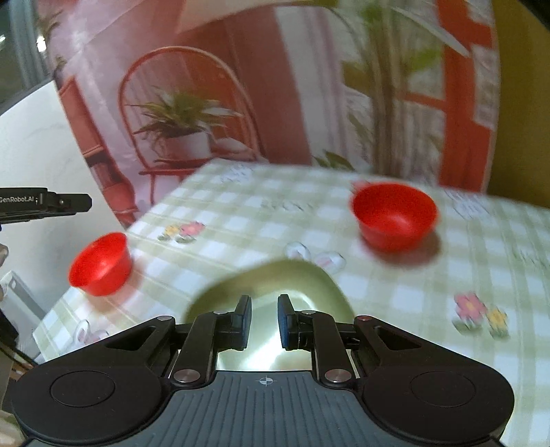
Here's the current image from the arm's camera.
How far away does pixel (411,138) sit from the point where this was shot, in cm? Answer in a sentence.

From the lens, pixel (411,138) is about 40.1 centimetres away.

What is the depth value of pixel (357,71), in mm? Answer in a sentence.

Seen from the camera, pixel (357,71) lies at a depth of 361 millimetres.

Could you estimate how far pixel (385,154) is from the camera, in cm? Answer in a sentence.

In this image, the depth of pixel (385,154) is roughly 45.8 centimetres.

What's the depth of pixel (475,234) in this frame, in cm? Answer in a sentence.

Pixel (475,234) lies at roughly 28.3 centimetres from the camera.

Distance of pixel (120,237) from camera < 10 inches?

No

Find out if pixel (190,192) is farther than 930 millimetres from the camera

No

